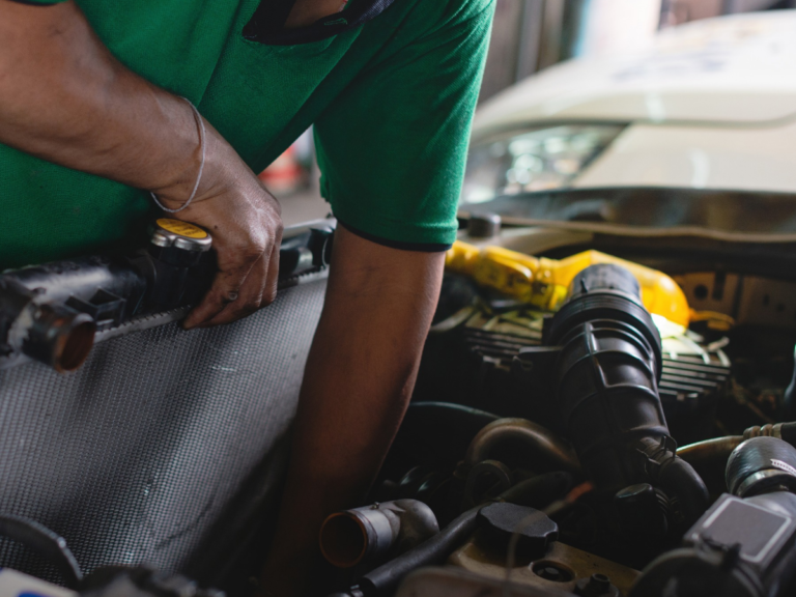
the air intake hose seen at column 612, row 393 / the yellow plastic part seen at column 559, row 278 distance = 291 millimeters
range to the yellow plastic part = 1001 millimeters
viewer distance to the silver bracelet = 659 millimeters
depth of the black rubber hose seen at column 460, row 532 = 662 millimeters
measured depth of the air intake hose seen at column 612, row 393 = 727 millimeters
